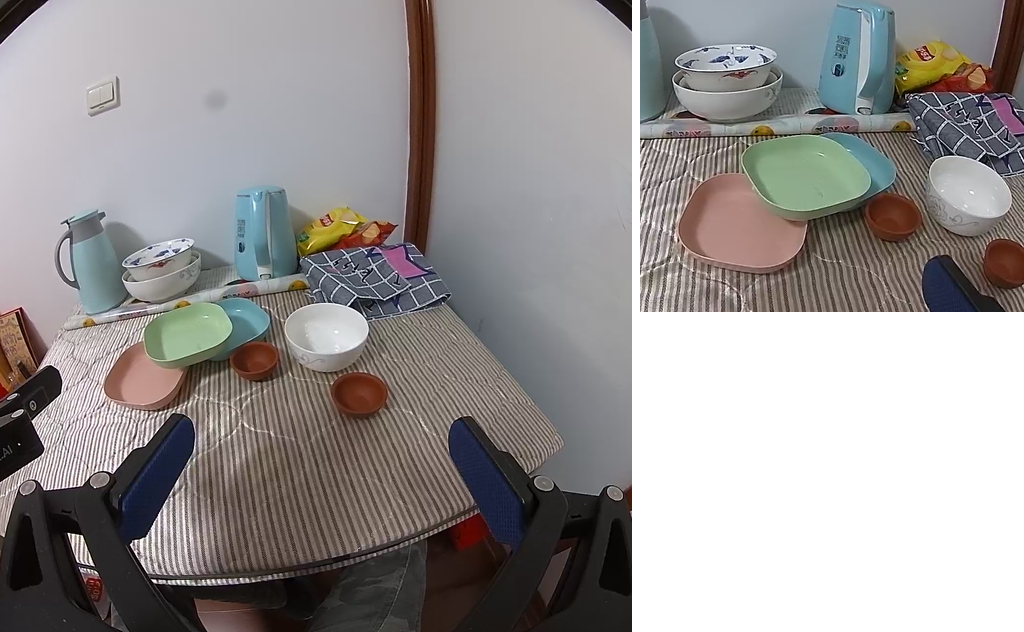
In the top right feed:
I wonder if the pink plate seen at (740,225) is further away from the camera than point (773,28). nope
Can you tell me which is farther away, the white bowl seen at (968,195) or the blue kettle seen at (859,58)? the blue kettle
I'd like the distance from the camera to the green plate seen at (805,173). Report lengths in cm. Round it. approximately 45 centimetres
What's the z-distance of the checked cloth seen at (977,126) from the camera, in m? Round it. approximately 0.60 metres
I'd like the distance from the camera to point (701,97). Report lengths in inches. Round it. approximately 20 inches
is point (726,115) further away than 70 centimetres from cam nope
